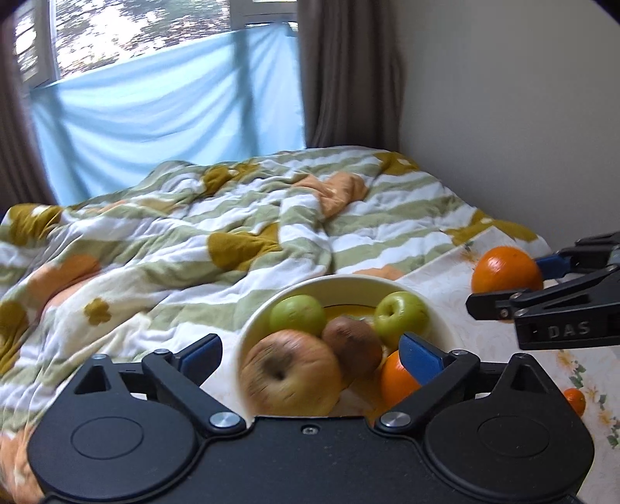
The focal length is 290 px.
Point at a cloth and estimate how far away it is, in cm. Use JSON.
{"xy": [352, 79], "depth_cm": 105.3}
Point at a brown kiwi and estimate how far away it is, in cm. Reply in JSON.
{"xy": [353, 342], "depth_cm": 19.7}
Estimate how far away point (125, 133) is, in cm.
98.4
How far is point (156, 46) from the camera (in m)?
0.801
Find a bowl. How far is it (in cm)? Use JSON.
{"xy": [341, 294], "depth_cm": 28.4}
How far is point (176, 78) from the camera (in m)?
0.931
